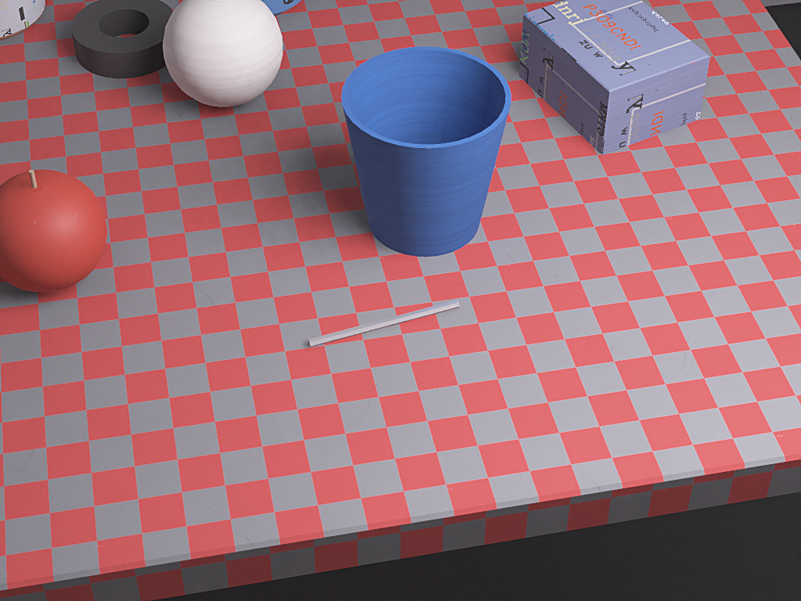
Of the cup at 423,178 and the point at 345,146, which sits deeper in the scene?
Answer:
The point at 345,146 is further.
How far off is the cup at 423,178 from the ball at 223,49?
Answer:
Close to 0.171 m.
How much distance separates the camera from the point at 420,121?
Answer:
Somewhere near 0.862 m.
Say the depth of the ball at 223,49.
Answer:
Its depth is about 0.890 m.
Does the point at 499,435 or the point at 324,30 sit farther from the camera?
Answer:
I think the point at 324,30.
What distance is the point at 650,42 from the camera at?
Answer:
Estimated at 0.910 m.
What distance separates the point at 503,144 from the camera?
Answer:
That's 0.916 m.
